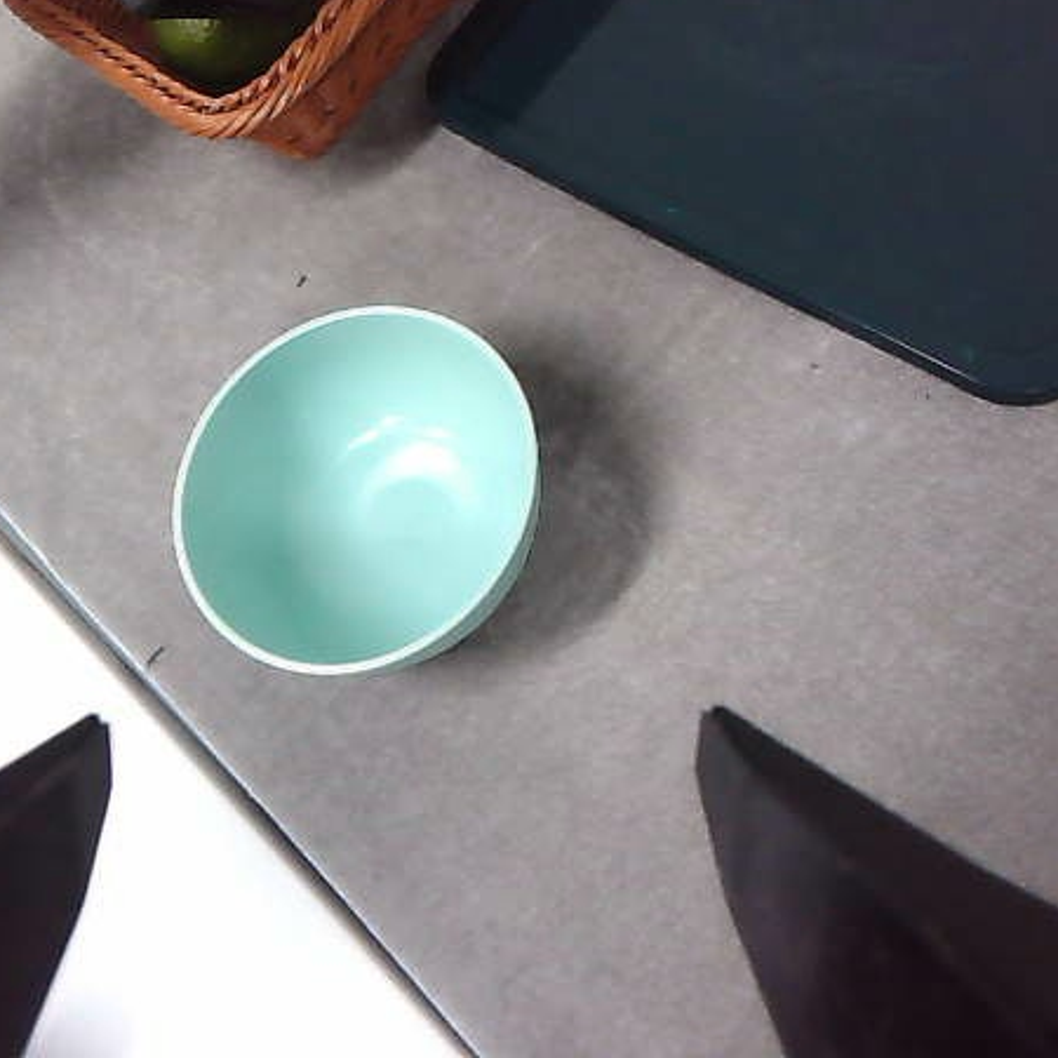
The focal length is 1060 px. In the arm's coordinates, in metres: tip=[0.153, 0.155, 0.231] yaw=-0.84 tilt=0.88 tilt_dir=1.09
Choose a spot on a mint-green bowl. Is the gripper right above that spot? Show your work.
Mint-green bowl: at (358, 490)
Where the gripper would land: (689, 893)
Error right in the image ≈ -0.100 m
Error up in the image ≈ 0.137 m
Image right, in the arm's axes = (cos(yaw), sin(yaw)) = (cos(-0.84), sin(-0.84)) = (0.667, -0.745)
Image up, in the arm's axes = (-sin(yaw), cos(yaw)) = (0.745, 0.667)
Move = error right × image right + error up × image up = -0.100 × (0.667, -0.745) + 0.137 × (0.745, 0.667) = (0.035, 0.166) m
Goal = tip + move = (0.153, 0.155) + (0.035, 0.166) = (0.188, 0.321) m
Distance to move = √(0.035² + 0.166²) = 0.170 m
Lined up (within 0.02 m)? 0.170 ≥ 0.02, so no
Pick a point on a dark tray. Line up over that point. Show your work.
Dark tray: at (856, 121)
Where the gripper would land: (689, 893)
Error right in the image ≈ 0.083 m
Error up in the image ≈ 0.245 m
Image right, in the arm's axes = (cos(yaw), sin(yaw)) = (cos(-0.84), sin(-0.84)) = (0.667, -0.745)
Image up, in the arm's axes = (-sin(yaw), cos(yaw)) = (0.745, 0.667)
Move = error right × image right + error up × image up = 0.083 × (0.667, -0.745) + 0.245 × (0.745, 0.667) = (0.238, 0.102) m
Goal = tip + move = (0.153, 0.155) + (0.238, 0.102) = (0.391, 0.257) m
Distance to move = √(0.238² + 0.102²) = 0.259 m
Already lined up (within 0.02 m)? 0.259 ≥ 0.02, so no
